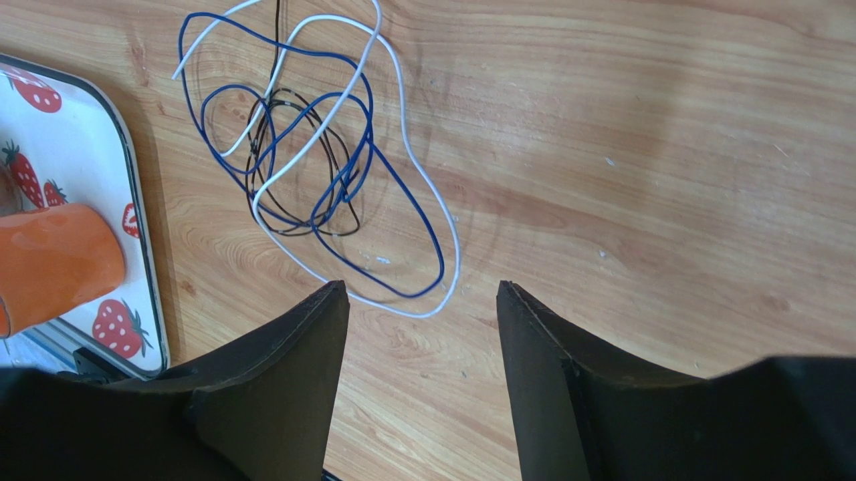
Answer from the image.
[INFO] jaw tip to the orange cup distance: 32.8 centimeters.
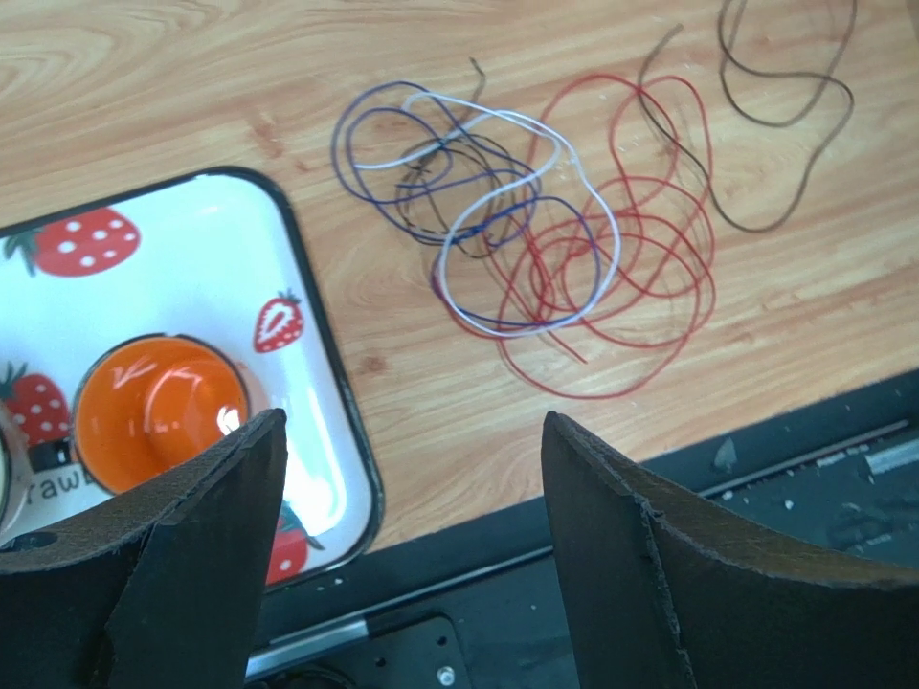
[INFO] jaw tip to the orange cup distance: 28.3 centimeters.
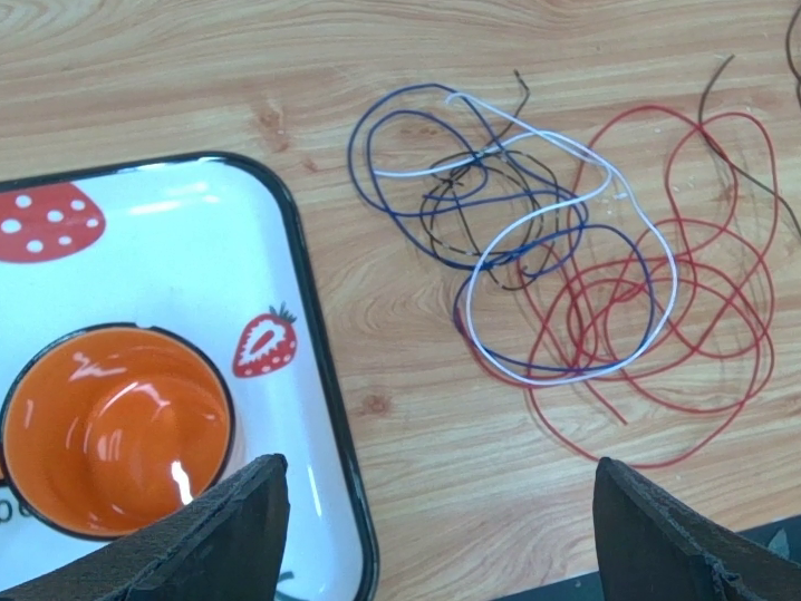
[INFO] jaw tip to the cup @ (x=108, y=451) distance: 25.7 centimeters.
